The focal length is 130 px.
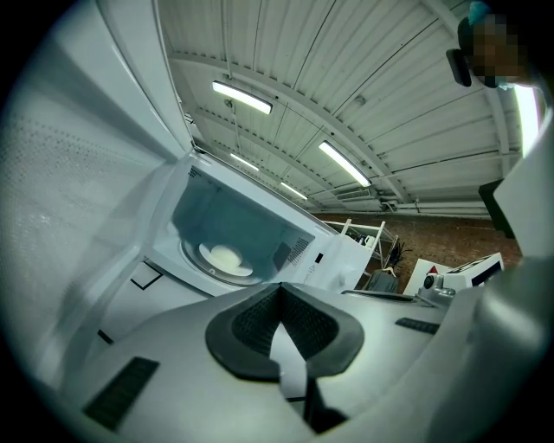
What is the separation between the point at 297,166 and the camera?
135.40 inches

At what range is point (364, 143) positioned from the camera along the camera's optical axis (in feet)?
5.626

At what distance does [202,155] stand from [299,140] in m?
2.999

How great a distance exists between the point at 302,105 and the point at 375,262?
310.7cm

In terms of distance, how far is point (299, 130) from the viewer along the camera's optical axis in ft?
7.605

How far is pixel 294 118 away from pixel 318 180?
1850mm

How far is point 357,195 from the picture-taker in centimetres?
276.1

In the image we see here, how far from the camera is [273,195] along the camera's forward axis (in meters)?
0.250

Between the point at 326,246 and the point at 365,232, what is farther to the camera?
the point at 365,232

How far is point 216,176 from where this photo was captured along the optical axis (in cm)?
22.8

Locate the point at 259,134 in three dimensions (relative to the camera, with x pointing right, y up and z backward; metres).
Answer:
(-0.417, 2.278, -3.119)

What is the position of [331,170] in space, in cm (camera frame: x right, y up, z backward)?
(139.1, 121.5, -293.0)

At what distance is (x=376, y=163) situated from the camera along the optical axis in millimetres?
1774

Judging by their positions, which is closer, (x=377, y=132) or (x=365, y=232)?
(x=377, y=132)

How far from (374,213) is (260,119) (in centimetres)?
348.5

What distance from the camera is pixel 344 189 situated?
3.191 m

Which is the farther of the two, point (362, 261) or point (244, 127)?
point (244, 127)

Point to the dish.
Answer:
(226, 257)
